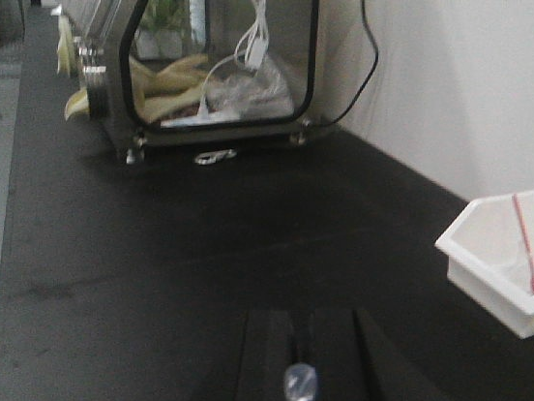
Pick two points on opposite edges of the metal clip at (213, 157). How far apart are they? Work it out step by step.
True span: about 9.2 cm
Endpoints: (194, 160), (236, 154)
Span in the image = sqrt((236 - 194)^2 + (160 - 154)^2) = 42 px
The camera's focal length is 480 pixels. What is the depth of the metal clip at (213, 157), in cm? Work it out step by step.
Depth = focal length * true span / span in the image = 480 * 9.2 / 42 = 105.1 cm
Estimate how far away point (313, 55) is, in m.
1.033
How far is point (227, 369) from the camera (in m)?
0.094
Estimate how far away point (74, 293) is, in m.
0.590
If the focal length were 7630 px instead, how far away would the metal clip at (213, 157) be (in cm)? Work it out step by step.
Depth = focal length * true span / span in the image = 7630 * 9.2 / 42 = 1671.3 cm
